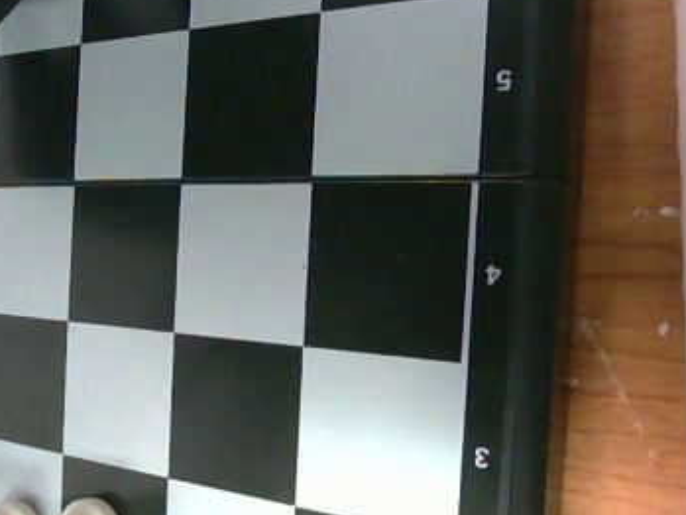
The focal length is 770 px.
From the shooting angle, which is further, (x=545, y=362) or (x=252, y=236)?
(x=252, y=236)

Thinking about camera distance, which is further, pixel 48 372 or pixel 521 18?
pixel 48 372

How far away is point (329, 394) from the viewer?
146 millimetres

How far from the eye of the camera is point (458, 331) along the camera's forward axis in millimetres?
136

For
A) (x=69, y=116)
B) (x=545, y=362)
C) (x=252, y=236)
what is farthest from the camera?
(x=69, y=116)

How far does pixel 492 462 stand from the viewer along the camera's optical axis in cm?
13.2

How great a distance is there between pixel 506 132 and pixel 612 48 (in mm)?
27

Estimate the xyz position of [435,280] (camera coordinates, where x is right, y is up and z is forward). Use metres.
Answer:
(0.016, -0.004, 0.138)

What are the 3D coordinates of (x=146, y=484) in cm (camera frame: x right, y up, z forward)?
(-4.3, -5.0, 16.5)

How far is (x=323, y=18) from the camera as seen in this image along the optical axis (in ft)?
0.492

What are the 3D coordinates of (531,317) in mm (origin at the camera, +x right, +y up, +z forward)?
(32, -10, 131)

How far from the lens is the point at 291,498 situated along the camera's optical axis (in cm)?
14.9

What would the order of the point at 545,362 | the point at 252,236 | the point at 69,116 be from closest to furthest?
the point at 545,362 < the point at 252,236 < the point at 69,116

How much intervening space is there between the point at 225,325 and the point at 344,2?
67 millimetres

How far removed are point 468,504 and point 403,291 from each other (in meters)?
0.039

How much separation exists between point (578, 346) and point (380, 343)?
0.118ft

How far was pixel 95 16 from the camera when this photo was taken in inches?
6.95

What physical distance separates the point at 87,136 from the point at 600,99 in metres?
0.111

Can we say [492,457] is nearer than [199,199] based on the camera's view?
Yes

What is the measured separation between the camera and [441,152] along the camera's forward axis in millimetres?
138

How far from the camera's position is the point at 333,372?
14.6 centimetres

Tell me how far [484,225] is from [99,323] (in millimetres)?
91

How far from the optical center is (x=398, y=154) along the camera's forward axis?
142 mm
